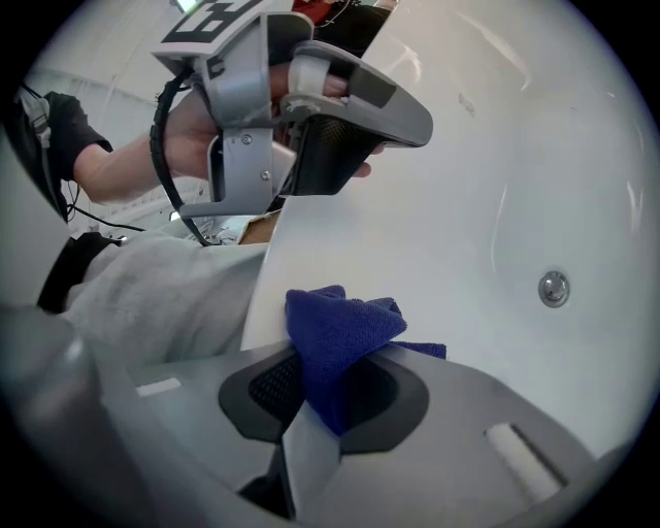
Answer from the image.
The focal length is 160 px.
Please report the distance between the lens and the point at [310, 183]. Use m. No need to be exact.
0.13 meters.
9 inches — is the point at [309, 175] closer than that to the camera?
Yes.
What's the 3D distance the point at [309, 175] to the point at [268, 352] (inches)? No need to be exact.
5 inches.
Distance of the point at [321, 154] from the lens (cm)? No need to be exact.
11 centimeters.
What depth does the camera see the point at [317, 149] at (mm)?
106 millimeters.
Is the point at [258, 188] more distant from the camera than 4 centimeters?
Yes.
